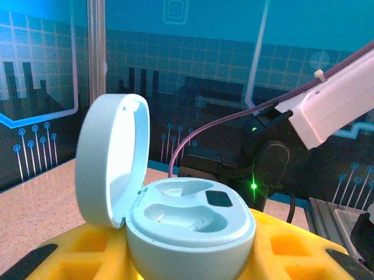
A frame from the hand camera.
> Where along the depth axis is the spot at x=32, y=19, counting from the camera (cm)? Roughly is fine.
54 centimeters
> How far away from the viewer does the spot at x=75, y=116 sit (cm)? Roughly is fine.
73 centimeters
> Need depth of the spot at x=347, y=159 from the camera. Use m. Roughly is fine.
0.60 meters
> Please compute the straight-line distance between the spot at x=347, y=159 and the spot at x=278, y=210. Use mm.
228 millimeters
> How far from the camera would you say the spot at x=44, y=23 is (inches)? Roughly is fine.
23 inches
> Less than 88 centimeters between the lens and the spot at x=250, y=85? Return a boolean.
True
